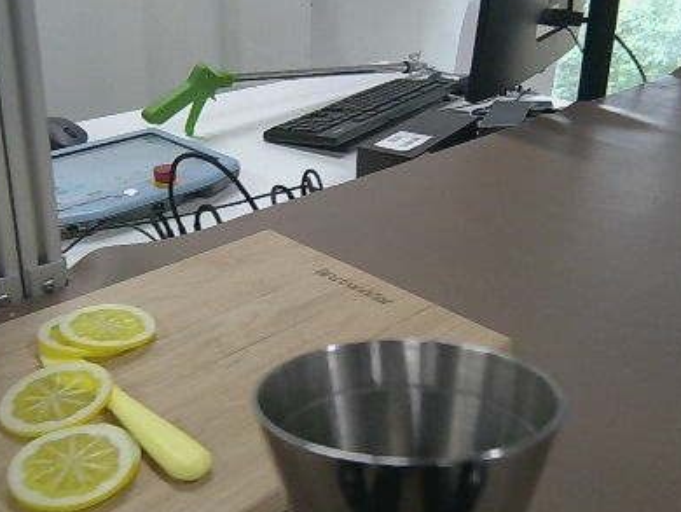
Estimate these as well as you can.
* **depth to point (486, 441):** 14.5 cm
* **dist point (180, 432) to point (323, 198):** 40.4 cm
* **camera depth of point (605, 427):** 46.7 cm
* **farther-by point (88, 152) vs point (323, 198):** 32.9 cm
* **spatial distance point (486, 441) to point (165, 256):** 52.6 cm
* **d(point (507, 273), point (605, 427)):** 19.8 cm
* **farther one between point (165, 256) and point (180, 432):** point (165, 256)
